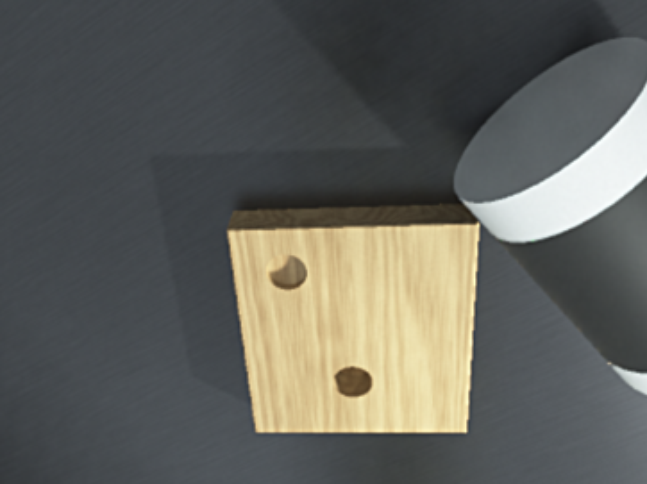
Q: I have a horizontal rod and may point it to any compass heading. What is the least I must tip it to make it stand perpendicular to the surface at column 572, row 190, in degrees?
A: ~83 deg
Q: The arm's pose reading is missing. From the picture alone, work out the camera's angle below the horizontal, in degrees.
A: ~61 deg
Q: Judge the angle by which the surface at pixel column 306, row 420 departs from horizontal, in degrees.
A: ~0 deg
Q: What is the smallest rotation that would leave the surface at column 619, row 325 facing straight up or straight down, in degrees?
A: ~34 deg
